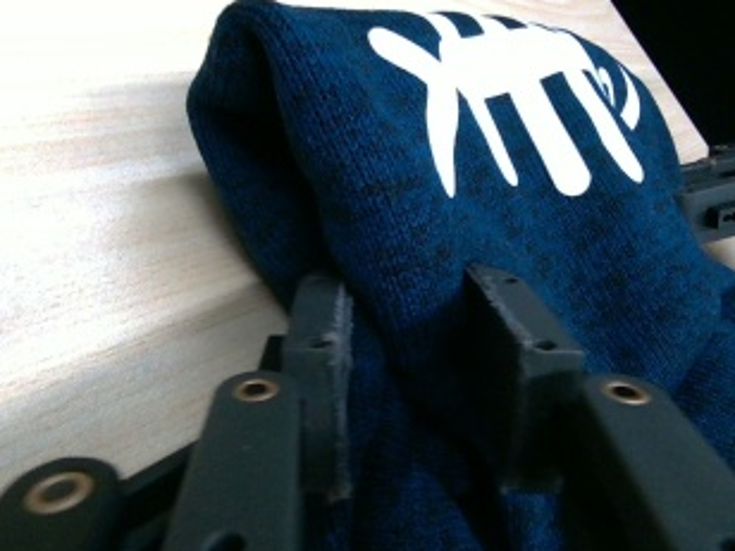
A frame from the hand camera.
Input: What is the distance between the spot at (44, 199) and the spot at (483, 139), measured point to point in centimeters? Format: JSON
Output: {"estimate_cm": 9.3}
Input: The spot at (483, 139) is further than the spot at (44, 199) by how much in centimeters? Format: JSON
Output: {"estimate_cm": 2.4}
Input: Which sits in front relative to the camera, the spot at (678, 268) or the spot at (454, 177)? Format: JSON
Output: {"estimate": "spot at (454, 177)"}
